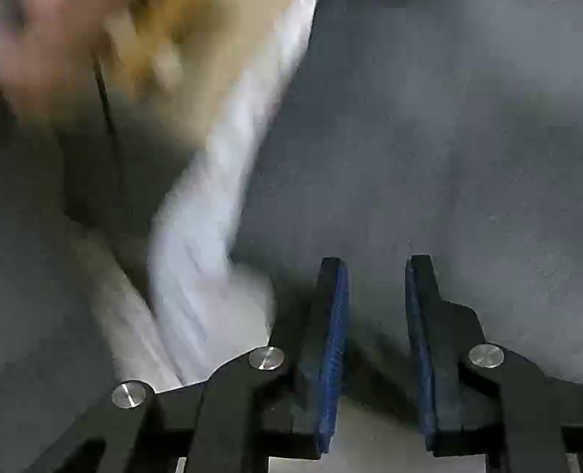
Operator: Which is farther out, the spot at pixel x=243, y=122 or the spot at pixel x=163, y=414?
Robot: spot at pixel x=243, y=122
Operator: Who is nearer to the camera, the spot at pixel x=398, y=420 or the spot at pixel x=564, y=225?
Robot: spot at pixel x=564, y=225
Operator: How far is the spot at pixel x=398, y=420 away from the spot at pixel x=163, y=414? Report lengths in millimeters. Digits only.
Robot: 147
